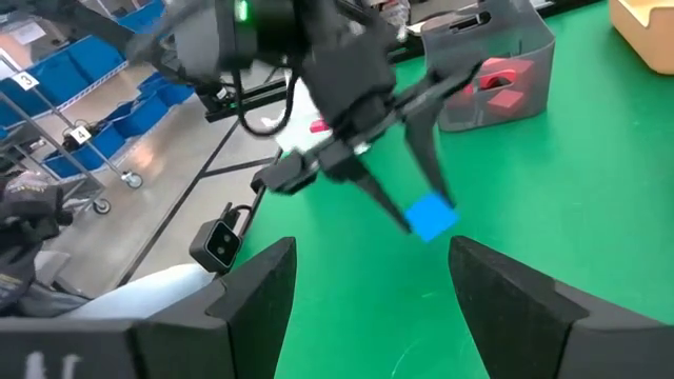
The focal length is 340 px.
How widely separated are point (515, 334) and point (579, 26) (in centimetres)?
54.8

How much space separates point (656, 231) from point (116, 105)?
3882mm

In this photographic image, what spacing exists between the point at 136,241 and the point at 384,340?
7.733 ft

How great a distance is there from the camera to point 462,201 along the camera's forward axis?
32.6cm

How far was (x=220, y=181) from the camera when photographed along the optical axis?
2297 millimetres

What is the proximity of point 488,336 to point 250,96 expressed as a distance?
28.94 inches

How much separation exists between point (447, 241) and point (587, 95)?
0.236 metres

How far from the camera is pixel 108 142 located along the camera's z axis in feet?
9.128

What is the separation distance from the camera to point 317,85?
22.7 cm

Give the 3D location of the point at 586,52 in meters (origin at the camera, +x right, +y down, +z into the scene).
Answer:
(0.306, -0.172, 0.416)

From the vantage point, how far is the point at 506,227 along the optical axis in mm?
286

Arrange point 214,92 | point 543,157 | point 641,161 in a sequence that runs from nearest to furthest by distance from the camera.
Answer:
point 641,161
point 543,157
point 214,92

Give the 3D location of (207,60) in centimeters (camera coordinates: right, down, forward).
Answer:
(-7.7, -7.7, 20.0)

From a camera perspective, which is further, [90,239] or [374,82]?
[90,239]

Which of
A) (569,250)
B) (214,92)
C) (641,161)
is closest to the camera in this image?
(569,250)

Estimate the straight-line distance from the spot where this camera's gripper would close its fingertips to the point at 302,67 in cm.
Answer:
16.3

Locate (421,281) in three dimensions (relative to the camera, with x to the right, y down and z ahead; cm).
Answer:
(6.9, 7.5, 28.2)

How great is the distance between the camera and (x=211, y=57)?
199mm

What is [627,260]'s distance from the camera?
0.231 metres

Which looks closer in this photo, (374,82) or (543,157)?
(374,82)

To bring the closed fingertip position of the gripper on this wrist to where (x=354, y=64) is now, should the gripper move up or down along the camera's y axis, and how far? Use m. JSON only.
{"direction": "up", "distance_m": 0.100}

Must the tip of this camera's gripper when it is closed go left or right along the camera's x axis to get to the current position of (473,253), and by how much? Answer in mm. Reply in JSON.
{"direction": "right", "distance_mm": 25}

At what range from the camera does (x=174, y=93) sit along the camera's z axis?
3.203 metres

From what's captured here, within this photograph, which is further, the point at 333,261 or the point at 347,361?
the point at 333,261

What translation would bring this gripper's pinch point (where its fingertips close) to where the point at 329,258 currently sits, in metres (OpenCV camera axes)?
(-0.020, 0.048, 0.229)

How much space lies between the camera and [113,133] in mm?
2824

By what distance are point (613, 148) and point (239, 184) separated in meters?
2.069
